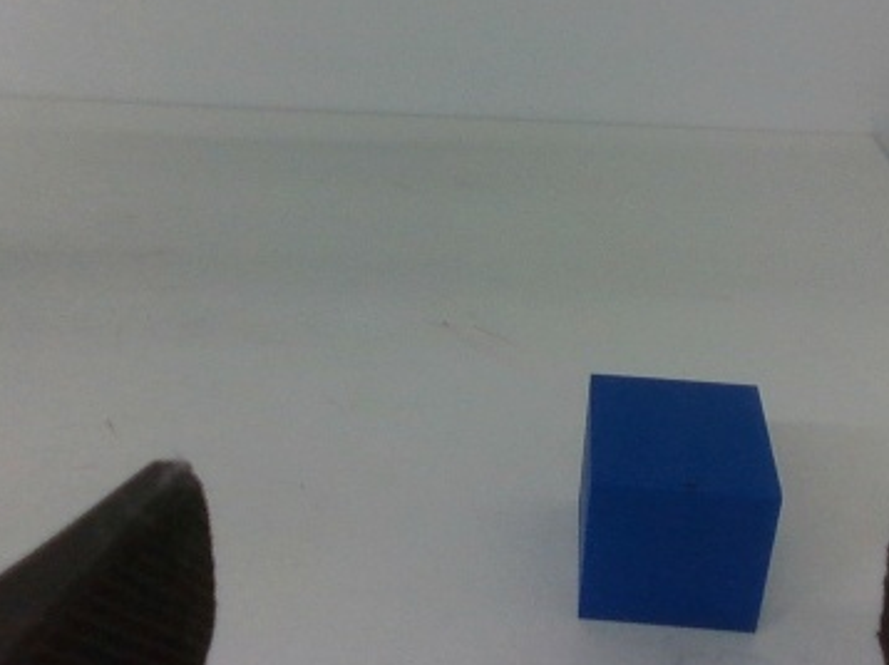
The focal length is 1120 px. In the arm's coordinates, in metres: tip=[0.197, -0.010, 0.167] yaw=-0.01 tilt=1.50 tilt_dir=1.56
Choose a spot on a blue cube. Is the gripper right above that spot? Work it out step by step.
Blue cube: pixel (681, 495)
Going straight down, the gripper lands: below the image
Offset right in the image ≈ 0.044 m
Offset up in the image ≈ 0.139 m
Image right, in the arm's axes = (cos(yaw), sin(yaw)) = (cos(-0.01), sin(-0.01)) = (1.000, -0.010)
Image up, in the arm's axes = (-sin(yaw), cos(yaw)) = (0.010, 1.000)
Move = offset right × image right + offset up × image up = 0.044 × (1.000, -0.010) + 0.139 × (0.010, 1.000) = (0.045, 0.139) m
Goal = tip + move = (0.197, -0.010) + (0.045, 0.139) = (0.242, 0.129) m
Length of the move = √(0.045² + 0.139²) = 0.146 m
Lined up (within 0.02 m)? 0.146 ≥ 0.02, so no
